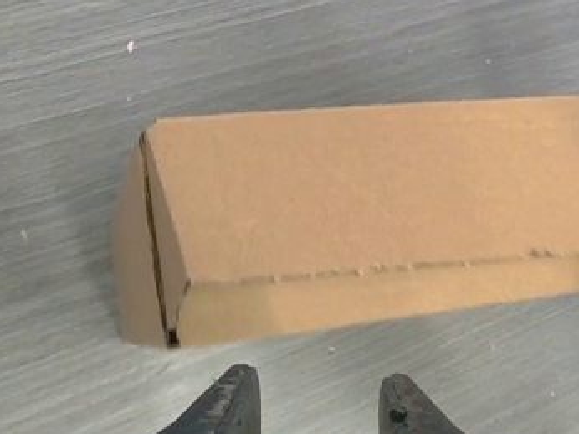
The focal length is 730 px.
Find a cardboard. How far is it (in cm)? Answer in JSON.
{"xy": [310, 220], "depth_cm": 19.2}
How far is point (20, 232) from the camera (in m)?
0.355
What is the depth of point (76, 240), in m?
0.363
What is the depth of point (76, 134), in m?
0.366
